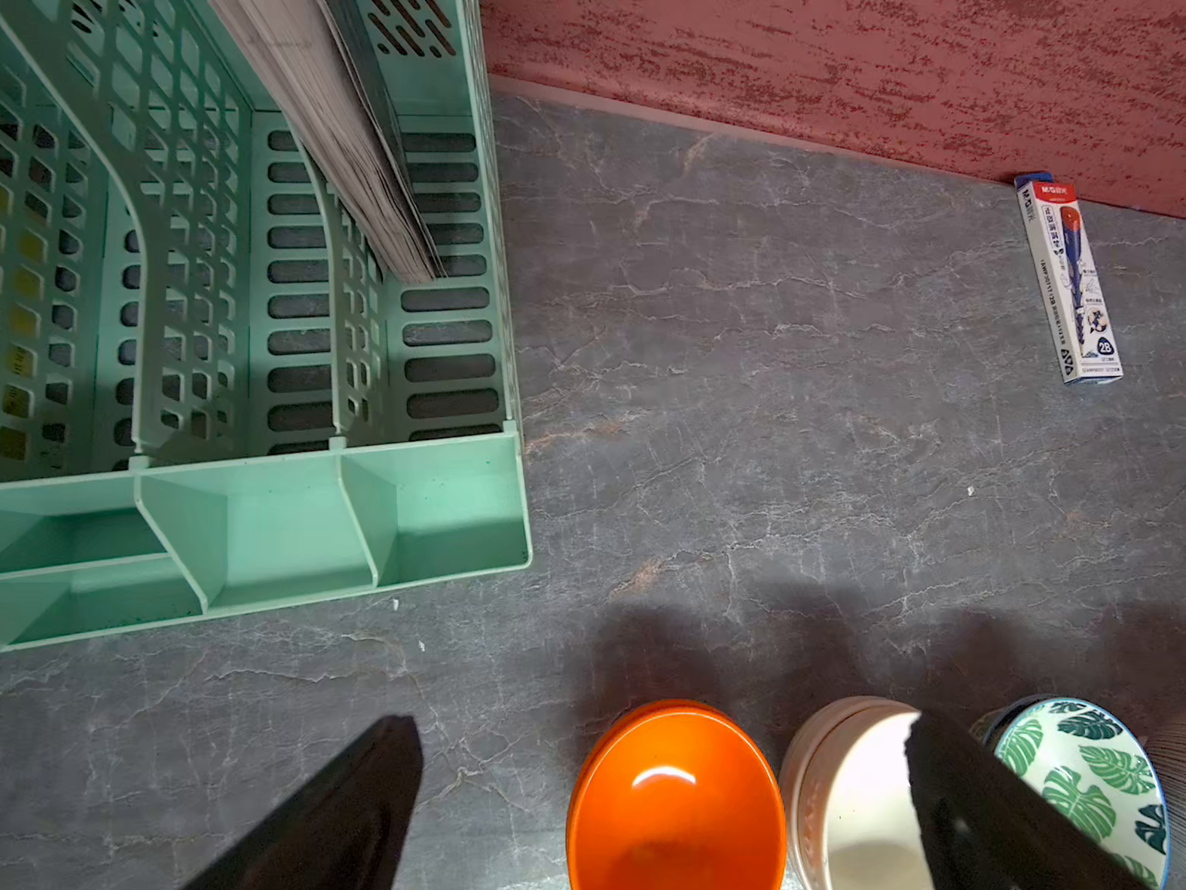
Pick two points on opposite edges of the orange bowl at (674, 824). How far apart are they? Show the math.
True size ≈ 10.9 cm
Edge pixels: (571, 802), (780, 802)
Size in the image = 780 - 571 = 209 px
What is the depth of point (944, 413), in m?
0.421
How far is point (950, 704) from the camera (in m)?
0.369
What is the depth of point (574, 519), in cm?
34.4
